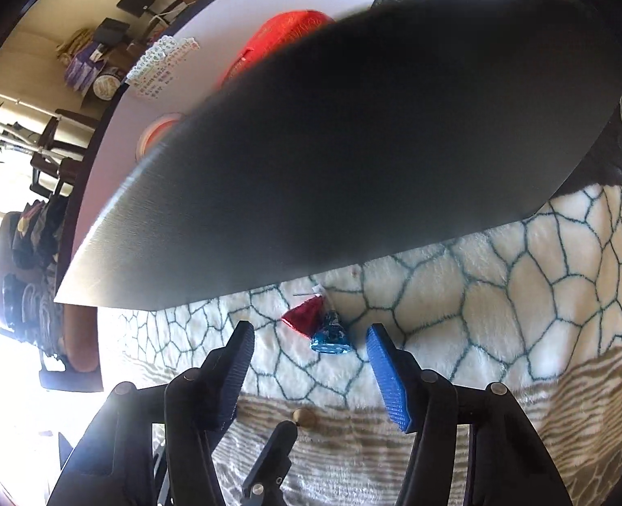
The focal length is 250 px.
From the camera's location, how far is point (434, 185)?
0.185 feet

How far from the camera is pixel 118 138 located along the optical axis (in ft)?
0.698

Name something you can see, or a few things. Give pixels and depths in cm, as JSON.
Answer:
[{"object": "gold chocolate", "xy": [303, 417], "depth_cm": 13.1}, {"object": "red chocolate", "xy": [306, 317], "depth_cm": 13.1}, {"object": "blue chocolate", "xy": [331, 337], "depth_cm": 12.1}]

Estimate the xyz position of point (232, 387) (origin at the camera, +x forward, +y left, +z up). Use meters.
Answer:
(0.078, 0.029, -0.048)

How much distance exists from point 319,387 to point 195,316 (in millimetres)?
124

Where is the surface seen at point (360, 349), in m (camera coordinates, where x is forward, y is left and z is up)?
(0.126, -0.027, -0.052)

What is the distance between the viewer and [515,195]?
0.065m

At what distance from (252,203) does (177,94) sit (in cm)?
33.6

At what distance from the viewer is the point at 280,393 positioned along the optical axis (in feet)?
0.469

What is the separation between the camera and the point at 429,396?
0.217ft

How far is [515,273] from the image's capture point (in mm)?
94

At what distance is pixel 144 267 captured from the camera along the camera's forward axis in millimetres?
83

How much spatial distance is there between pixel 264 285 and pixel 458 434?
150mm

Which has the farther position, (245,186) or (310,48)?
(245,186)

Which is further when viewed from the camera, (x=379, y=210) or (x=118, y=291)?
(x=118, y=291)

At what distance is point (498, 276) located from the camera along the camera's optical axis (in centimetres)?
9.9

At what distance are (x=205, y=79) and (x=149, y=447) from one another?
0.361 m

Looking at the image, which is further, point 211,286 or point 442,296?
point 211,286
